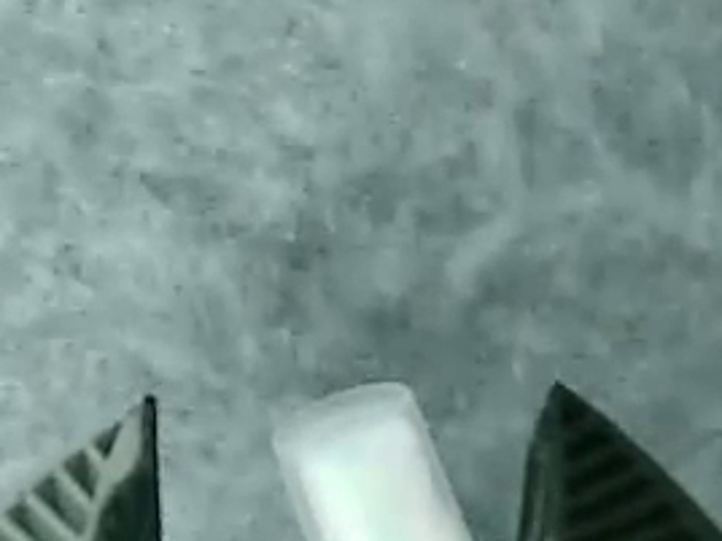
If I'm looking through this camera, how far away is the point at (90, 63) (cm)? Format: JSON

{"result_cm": 13.2}

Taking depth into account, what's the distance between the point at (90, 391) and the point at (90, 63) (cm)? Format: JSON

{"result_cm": 3.7}

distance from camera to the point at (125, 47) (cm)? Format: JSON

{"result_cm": 13.2}

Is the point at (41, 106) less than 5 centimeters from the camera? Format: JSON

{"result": false}

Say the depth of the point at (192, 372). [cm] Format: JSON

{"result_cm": 13.8}

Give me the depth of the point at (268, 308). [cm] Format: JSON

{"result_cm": 13.7}

